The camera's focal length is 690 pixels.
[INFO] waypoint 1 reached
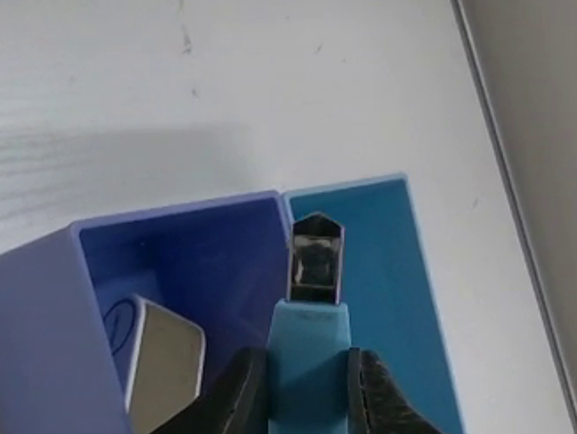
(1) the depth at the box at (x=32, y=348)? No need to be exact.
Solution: Somewhere near 0.18 metres.
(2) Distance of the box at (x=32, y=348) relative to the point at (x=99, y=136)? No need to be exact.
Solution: That's roughly 0.10 metres.
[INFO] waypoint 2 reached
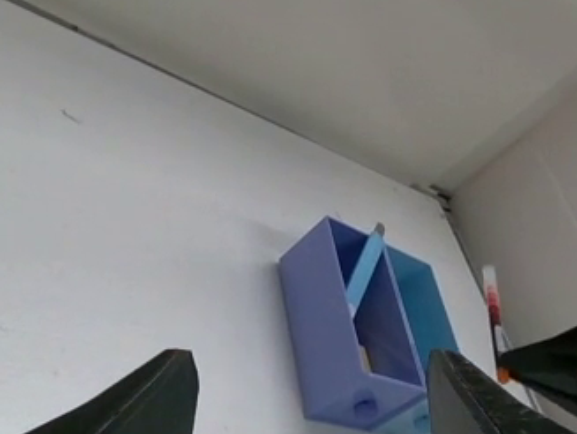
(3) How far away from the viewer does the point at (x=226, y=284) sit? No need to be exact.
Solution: It's about 0.58 metres away.
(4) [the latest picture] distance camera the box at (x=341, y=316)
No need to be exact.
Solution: It's 0.55 metres away.
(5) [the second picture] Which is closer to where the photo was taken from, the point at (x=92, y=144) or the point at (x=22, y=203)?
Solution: The point at (x=22, y=203) is the nearer one.
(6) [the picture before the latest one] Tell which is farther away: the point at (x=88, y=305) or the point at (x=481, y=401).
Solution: Looks like the point at (x=481, y=401).
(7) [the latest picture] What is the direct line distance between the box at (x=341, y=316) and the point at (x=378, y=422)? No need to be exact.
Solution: 0.10 metres or so.
